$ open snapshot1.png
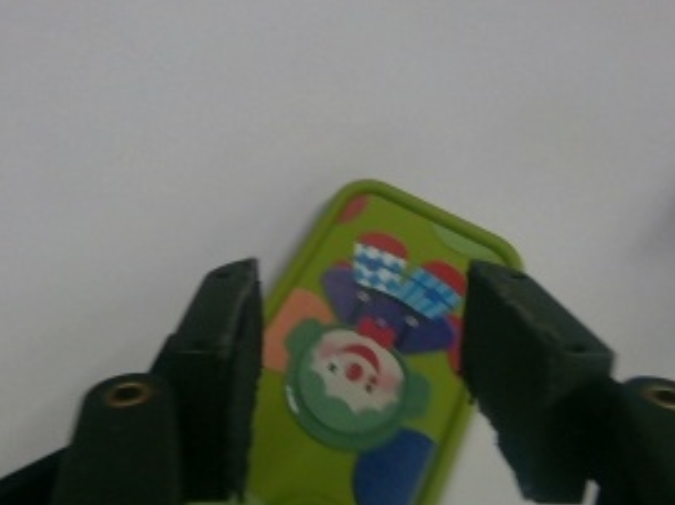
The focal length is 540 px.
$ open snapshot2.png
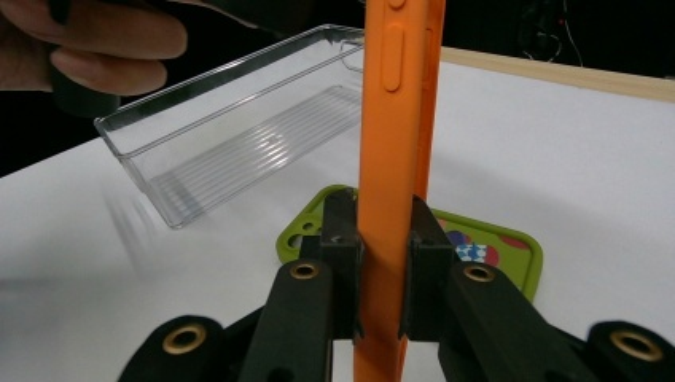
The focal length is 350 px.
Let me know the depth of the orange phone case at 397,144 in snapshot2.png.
approx. 68 millimeters
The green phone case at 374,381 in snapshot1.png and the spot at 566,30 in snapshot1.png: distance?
approx. 227 millimeters
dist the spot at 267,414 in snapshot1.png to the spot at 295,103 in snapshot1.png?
approx. 142 millimeters
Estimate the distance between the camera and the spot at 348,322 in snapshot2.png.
approx. 76 millimeters
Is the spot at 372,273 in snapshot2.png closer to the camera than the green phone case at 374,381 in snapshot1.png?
yes
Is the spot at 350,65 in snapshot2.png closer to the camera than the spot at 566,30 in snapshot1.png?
no
